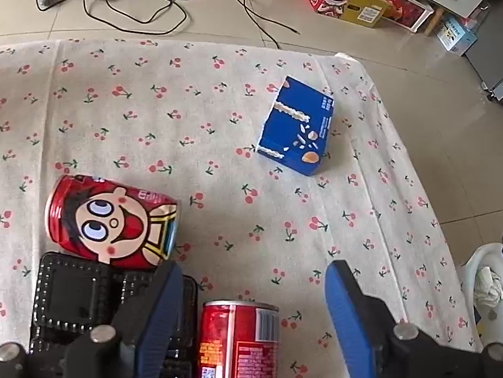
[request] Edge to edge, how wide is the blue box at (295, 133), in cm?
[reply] 5.9 cm
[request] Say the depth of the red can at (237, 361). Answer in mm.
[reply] 175 mm
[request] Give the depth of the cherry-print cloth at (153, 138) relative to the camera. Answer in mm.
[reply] 277 mm
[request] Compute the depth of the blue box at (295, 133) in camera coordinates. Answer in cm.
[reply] 29.9 cm
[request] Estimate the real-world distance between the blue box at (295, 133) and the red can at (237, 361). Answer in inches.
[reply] 7.9 in
